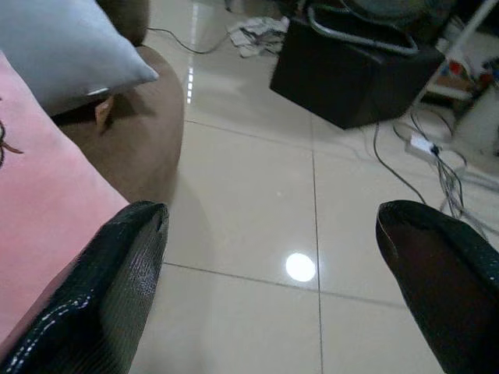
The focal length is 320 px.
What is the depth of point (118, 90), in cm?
52.5
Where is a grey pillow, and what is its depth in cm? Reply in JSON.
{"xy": [63, 44], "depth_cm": 45.1}
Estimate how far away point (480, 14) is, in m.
1.256
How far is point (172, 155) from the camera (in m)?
0.701
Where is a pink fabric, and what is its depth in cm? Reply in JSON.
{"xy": [56, 200], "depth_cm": 25.5}
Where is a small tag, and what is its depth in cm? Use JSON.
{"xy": [103, 109], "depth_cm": 53.8}
